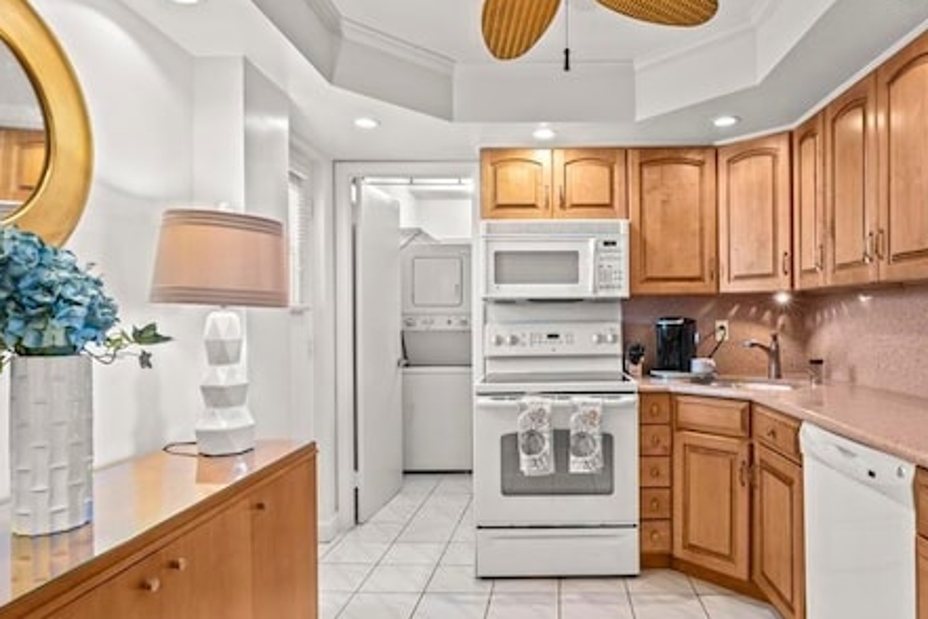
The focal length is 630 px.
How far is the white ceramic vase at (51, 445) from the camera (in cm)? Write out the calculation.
Edge pixels: (51, 355), (50, 534)
Actual span ~ 33.1 cm
Span in pixels = sqrt((51 - 50)**2 + (534 - 355)**2) = 179 px
Distance = focal length * actual span / span in pixels = 630 * 33.1 / 179 = 116.5 cm
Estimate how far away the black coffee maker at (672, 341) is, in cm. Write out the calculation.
Edge pixels: (675, 317), (675, 372)
Actual span ~ 30.3 cm
Span in pixels = 372 - 317 = 55 px
Distance = focal length * actual span / span in pixels = 630 * 30.3 / 55 = 347.1 cm
